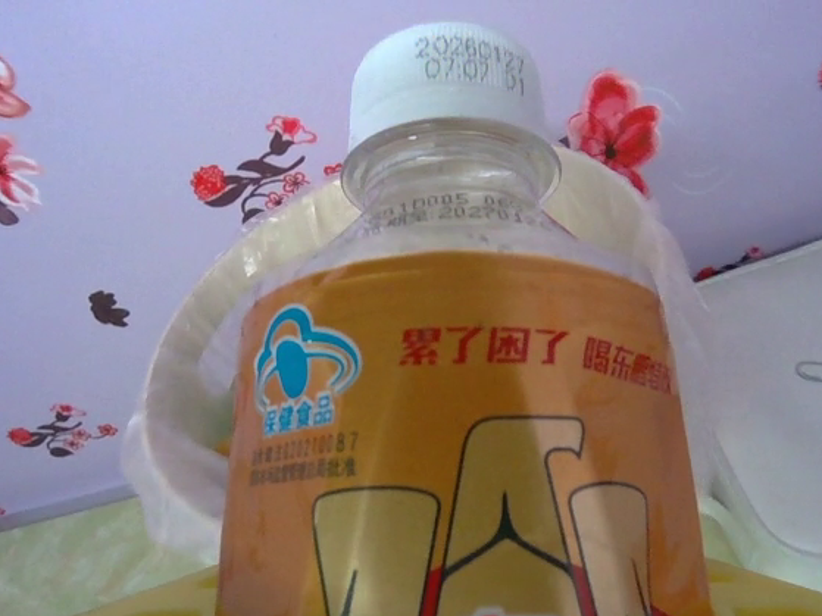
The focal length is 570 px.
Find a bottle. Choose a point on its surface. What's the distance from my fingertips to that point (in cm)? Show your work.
Where the fingertips would meet: at (467, 578), depth: about 9.3 cm
Bottle: at (460, 493), depth: about 6.0 cm
Forward = object depth - fingertip depth = 6.0 - 9.3 = -3.3 cm
Right of the fingertips: about -0.1 cm
Down from the fingertips: about -2.2 cm
Distance = sqrt(forward^2 + right^2 + down^2) = sqrt((-3.3)^2 + (-0.1)^2 + (-2.2)^2) = 4.0 cm
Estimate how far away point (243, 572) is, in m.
0.066
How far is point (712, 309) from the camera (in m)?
0.474
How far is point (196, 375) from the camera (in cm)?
31.3
